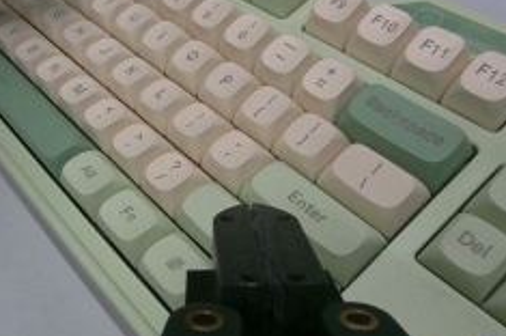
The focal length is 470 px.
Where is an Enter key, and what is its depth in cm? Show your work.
Position in the image: (313, 214)
Edges: (260, 172), (366, 264)
Size in the image = sqrt((366 - 260)**2 + (264 - 172)**2) = 140 px
Physical size ~ 4.0 cm
Distance from the camera = focal length * physical size / size in the image = 470 * 4.0 / 140 = 13.4 cm
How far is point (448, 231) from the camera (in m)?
0.119
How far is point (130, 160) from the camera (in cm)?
15.3
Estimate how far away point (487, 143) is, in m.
0.133
